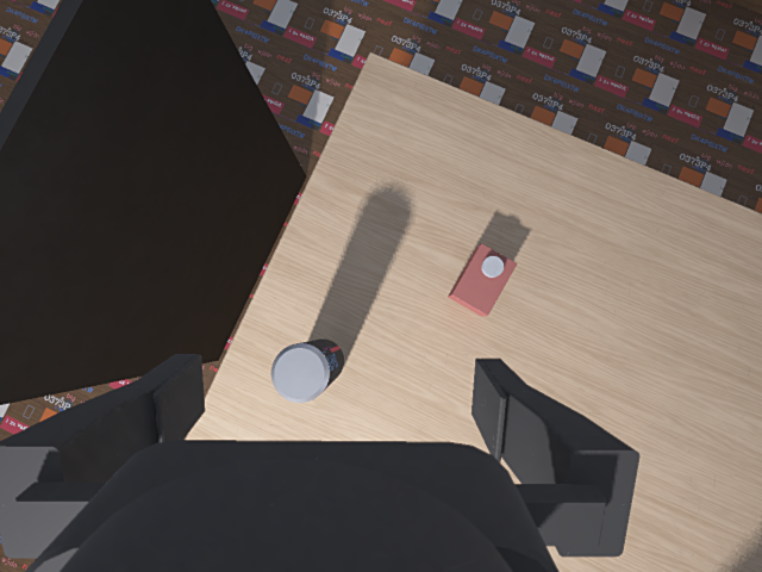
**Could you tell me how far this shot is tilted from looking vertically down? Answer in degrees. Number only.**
6

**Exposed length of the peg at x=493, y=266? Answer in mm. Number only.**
7

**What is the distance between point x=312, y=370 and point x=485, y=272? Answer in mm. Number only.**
223

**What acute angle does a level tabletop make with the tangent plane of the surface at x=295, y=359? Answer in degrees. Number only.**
0

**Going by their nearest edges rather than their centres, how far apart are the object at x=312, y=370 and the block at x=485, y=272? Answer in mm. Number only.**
144

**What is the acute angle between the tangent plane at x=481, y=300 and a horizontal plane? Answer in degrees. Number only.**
0

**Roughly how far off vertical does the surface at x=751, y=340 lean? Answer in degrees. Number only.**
90

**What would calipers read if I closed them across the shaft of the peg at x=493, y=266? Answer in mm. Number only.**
24

